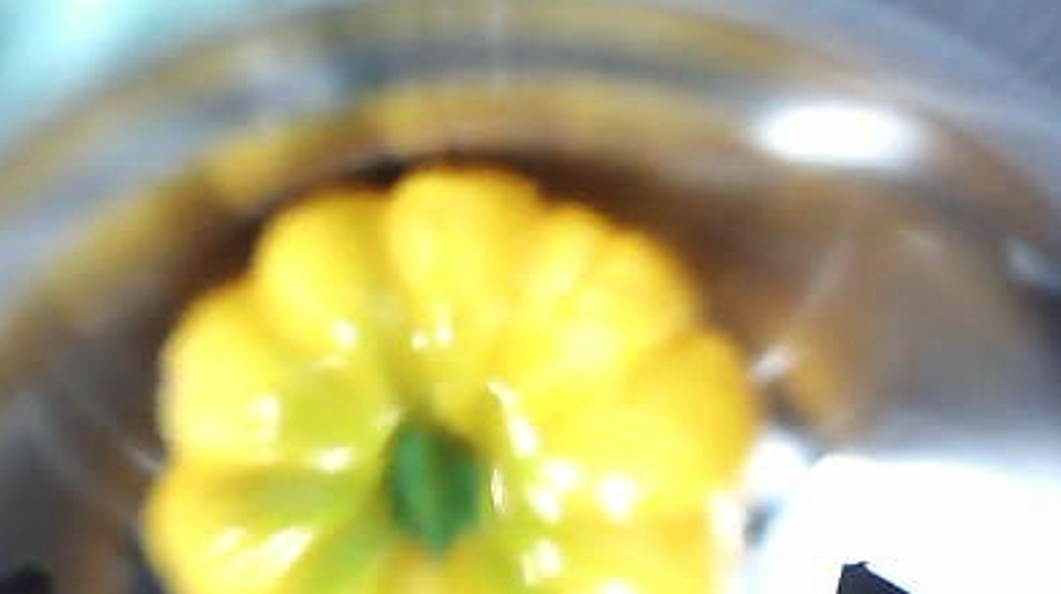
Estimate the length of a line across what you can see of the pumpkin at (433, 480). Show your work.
Actual span ~ 7.0 cm
Endpoints: (165, 448), (742, 517)
Span in pixels = sqrt((742 - 165)**2 + (517 - 448)**2) = 581 px
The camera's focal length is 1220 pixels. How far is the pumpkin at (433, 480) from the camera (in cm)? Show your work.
Depth = focal length * actual span / span in pixels = 1220 * 7.0 / 581 = 14.7 cm
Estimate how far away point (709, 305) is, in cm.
15.1
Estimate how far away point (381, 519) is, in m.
0.142
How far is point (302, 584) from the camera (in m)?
0.144
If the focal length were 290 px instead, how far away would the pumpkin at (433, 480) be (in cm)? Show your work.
Depth = focal length * actual span / span in pixels = 290 * 7.0 / 581 = 3.5 cm
